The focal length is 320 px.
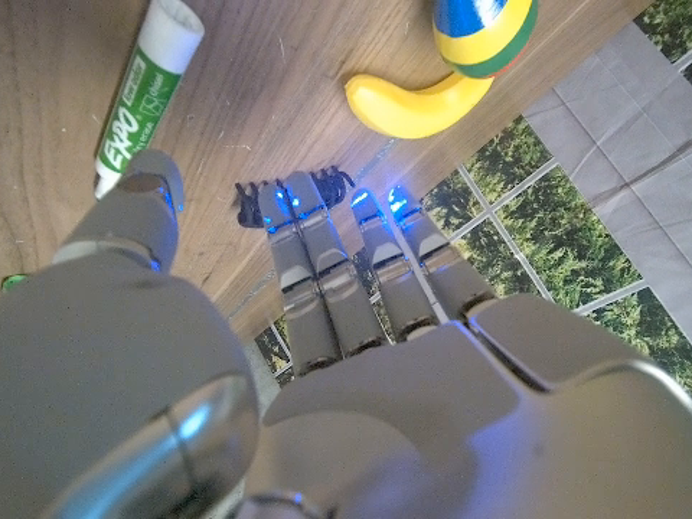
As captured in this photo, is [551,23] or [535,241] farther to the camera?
[535,241]

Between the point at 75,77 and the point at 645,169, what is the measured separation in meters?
0.58

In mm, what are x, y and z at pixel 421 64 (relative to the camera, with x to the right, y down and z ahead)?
(61, -142, 255)

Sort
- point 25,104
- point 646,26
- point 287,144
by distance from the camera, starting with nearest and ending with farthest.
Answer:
1. point 25,104
2. point 287,144
3. point 646,26

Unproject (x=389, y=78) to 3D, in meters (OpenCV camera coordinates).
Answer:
(0.035, -0.128, 0.249)

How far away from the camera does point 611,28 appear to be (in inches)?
15.29

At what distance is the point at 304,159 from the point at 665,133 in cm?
46.3

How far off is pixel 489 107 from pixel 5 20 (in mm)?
430

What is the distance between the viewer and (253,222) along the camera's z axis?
279 millimetres

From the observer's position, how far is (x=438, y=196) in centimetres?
60.4

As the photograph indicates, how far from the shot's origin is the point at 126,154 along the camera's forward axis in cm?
16.7

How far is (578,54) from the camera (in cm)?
40.8

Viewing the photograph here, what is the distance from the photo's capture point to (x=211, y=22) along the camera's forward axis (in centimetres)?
15.0

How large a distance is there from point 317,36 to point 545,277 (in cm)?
49.2

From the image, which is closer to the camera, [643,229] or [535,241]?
[643,229]

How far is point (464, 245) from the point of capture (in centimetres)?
58.6

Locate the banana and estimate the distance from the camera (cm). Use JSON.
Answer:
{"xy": [410, 105], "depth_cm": 24.8}

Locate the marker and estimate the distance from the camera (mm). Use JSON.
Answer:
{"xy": [143, 94], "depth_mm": 146}

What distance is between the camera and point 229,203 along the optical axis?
287 mm
